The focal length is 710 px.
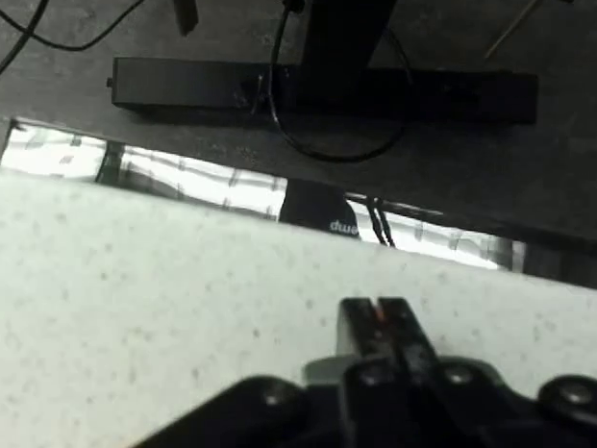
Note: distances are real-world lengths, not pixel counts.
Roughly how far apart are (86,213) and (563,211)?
1.02 m

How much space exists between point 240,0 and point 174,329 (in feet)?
3.26

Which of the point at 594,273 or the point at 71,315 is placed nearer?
the point at 71,315

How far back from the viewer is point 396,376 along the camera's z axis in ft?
0.42

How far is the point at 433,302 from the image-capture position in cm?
19.7

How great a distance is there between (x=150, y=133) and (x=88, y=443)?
948 millimetres

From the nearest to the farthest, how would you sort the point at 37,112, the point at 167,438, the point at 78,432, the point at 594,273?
the point at 167,438, the point at 78,432, the point at 594,273, the point at 37,112

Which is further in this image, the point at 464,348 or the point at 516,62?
the point at 516,62

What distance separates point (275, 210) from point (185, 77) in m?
0.82

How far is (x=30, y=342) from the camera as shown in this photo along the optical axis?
0.19 m

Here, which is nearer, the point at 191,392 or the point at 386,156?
the point at 191,392

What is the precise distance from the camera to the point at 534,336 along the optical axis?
0.646ft

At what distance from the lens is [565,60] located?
1.14 meters

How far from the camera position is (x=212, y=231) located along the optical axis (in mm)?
196

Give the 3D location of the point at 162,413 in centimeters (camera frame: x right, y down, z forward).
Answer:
(-3.7, 5.2, 18.9)

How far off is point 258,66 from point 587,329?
2.930 feet

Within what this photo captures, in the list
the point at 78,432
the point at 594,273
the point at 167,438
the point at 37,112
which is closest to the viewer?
the point at 167,438

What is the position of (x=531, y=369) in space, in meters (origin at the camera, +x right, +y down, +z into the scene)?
(0.063, 0.040, 0.196)

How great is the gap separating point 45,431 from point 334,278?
9.0cm

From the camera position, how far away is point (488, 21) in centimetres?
113.6

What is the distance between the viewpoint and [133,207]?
0.641ft

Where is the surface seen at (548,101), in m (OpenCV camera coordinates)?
(0.380, -0.186, 1.129)

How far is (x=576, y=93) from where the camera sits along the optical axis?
1133mm
